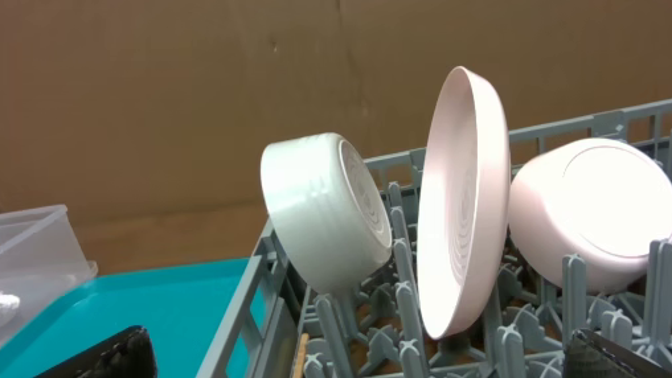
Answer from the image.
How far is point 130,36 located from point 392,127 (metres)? Straight line: 0.398 meters.
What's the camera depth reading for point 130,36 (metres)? About 0.630 meters from the camera.
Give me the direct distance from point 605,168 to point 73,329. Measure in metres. Approximately 0.548 meters.
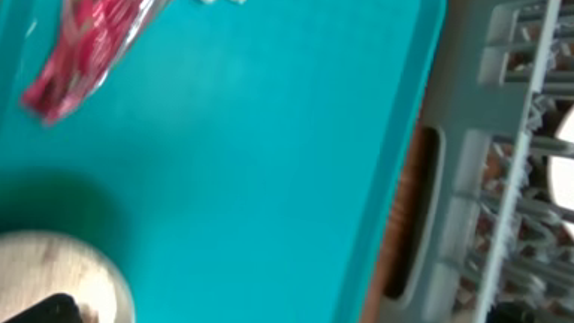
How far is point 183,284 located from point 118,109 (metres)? Straight line: 0.136 meters.
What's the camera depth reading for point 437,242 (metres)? About 0.387 meters from the camera.
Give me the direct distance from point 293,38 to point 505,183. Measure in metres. Approximately 0.185 meters.
